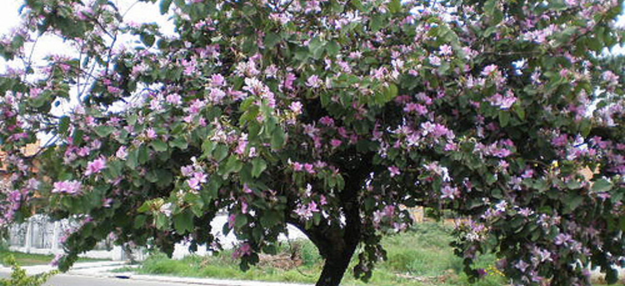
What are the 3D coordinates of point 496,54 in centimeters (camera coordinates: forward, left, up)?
(312, -90, 44)

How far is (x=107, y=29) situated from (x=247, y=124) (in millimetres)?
1721

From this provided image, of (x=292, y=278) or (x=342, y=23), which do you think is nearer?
(x=342, y=23)

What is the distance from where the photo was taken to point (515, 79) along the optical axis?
3.12 metres

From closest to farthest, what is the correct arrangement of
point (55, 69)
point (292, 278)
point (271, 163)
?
point (271, 163), point (55, 69), point (292, 278)

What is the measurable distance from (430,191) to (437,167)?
1.04 feet

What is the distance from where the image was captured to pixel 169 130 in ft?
9.11

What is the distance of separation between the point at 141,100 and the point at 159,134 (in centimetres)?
71

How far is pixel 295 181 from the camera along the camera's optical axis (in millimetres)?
2738

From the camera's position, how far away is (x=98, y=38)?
363 centimetres

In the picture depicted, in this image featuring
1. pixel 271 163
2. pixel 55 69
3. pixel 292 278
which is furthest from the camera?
pixel 292 278

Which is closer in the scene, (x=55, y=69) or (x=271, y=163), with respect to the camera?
(x=271, y=163)

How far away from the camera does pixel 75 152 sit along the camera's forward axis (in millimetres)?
2928

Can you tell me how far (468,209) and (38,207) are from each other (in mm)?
2151

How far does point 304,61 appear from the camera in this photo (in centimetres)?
250

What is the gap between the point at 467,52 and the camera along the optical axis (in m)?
2.95

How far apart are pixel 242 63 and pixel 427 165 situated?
0.93 metres

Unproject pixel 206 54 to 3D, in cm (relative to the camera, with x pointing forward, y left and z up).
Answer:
(338, 56, 47)

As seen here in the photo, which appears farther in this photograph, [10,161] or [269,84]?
[10,161]

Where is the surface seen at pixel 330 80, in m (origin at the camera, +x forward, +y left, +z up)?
(2.56, -0.07, 0.25)

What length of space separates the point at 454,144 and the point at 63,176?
1.70m

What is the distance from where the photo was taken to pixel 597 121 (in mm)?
3090

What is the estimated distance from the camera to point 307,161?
2.86 metres
